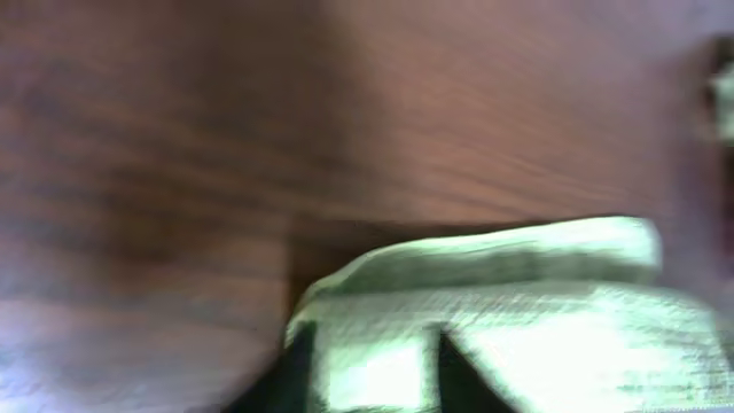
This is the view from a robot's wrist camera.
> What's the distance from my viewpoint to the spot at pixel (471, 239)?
~19.1 centimetres.
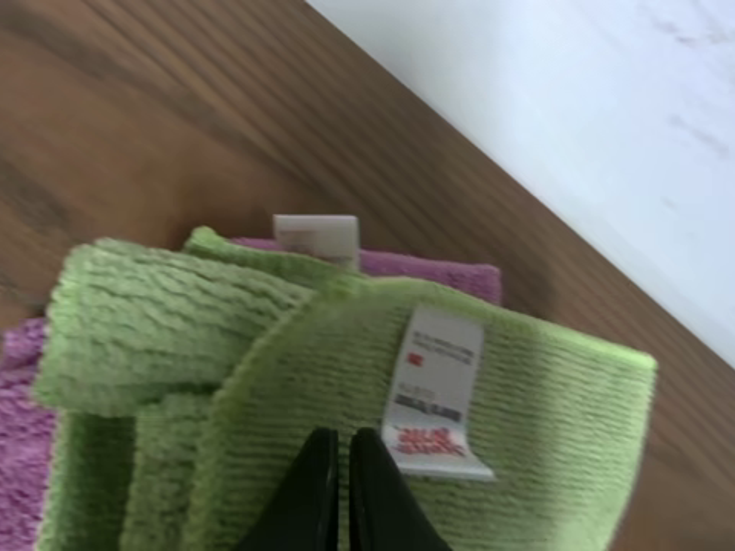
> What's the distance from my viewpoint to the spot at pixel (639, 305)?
~25.4 centimetres.
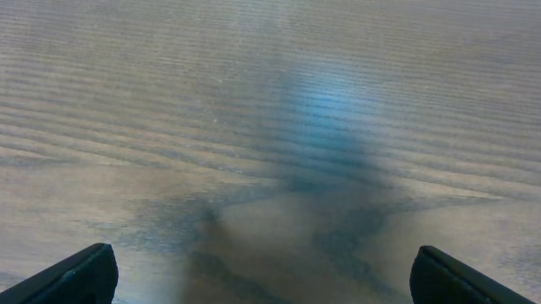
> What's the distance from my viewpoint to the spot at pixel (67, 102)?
~19.8 centimetres.
